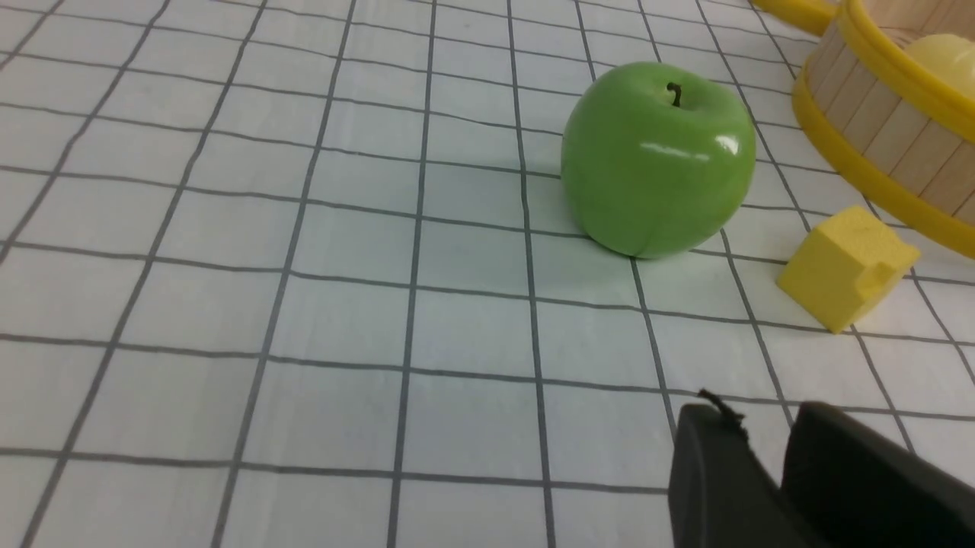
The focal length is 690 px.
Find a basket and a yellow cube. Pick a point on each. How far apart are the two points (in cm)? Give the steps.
Basket: pixel (885, 119), depth ≈ 35.8 cm
Yellow cube: pixel (851, 261), depth ≈ 28.1 cm
Difference across the image ≈ 9.6 cm
Depth difference = 35.8 − 28.1 = 7.7 cm
Total distance = √(difference across the image² + depth difference²) = √(9.6² + 7.7²) = 12.3 cm
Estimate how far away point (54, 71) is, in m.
0.32
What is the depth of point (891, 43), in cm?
35.1
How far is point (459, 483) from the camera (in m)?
0.22
